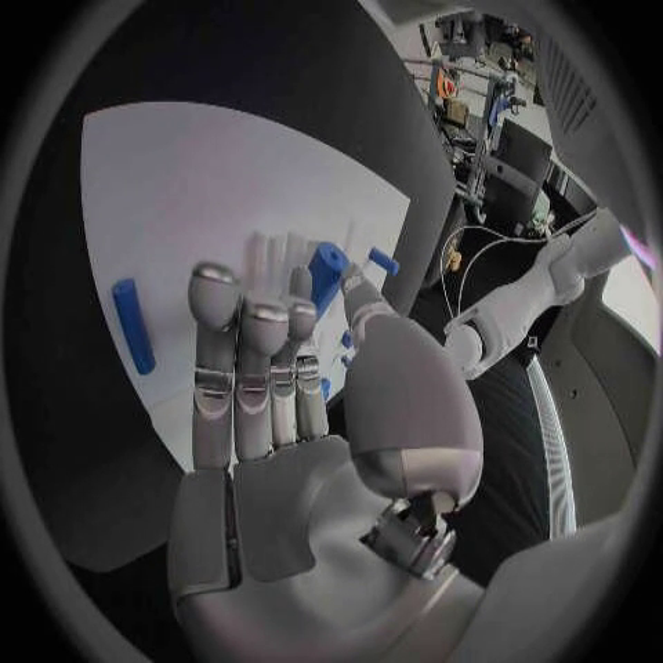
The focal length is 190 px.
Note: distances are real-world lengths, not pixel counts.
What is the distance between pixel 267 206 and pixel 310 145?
0.05 meters

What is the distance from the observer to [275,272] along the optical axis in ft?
0.50

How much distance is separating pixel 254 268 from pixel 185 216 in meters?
0.06

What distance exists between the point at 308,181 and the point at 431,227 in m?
0.46

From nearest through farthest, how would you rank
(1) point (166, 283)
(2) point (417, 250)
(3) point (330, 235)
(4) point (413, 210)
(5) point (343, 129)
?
(1) point (166, 283)
(5) point (343, 129)
(3) point (330, 235)
(4) point (413, 210)
(2) point (417, 250)

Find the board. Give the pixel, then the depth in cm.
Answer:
[180,207], 7.9 cm

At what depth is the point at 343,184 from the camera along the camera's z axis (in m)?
0.16

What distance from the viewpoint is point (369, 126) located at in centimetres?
14.5

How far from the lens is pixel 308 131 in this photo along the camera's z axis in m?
0.11

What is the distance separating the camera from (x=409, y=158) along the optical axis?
21.8cm

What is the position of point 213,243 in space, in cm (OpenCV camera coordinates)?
(-7.4, -4.6, 10.4)

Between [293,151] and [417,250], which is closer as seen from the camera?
[293,151]

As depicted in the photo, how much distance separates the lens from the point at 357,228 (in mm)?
204

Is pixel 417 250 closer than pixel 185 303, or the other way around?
pixel 185 303

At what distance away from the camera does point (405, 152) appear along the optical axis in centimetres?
20.5

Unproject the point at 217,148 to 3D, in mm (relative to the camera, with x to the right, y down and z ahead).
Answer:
(-63, -85, 77)

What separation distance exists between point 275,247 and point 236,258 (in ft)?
0.11

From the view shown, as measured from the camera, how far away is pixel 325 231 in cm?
17.1
